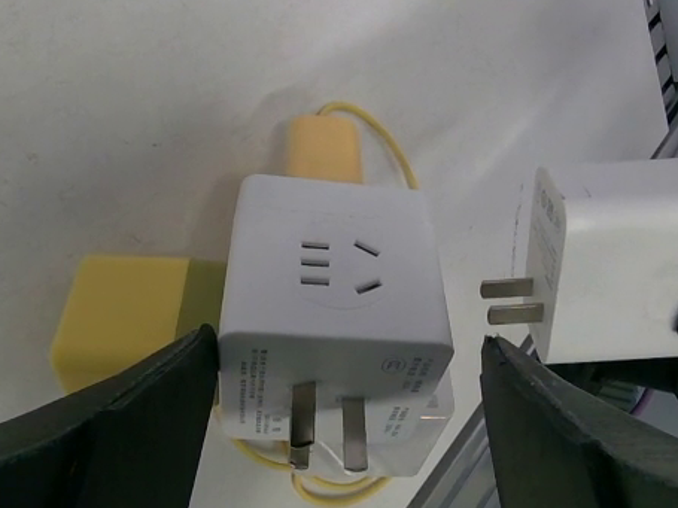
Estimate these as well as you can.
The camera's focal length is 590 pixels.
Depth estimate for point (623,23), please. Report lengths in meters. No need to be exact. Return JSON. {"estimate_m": 0.43}
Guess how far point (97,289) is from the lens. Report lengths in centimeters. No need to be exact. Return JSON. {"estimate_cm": 17}
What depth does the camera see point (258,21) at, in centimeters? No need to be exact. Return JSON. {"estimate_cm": 23}
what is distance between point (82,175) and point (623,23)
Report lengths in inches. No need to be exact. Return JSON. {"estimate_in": 16}
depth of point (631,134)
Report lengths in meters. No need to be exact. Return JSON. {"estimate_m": 0.44}
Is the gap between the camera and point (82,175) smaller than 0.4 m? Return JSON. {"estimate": true}
